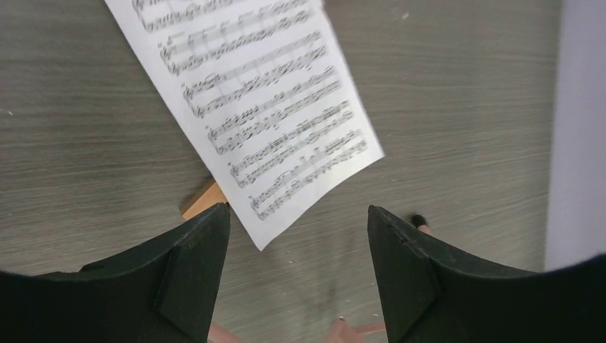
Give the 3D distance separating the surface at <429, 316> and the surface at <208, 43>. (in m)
About 0.310m apart.

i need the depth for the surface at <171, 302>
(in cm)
8.4cm or so.

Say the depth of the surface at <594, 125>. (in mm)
About 574mm from the camera.

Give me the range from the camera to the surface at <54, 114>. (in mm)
It's about 262mm away.

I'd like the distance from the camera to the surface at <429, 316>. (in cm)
7.8cm or so.

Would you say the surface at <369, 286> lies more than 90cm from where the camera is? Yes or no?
no

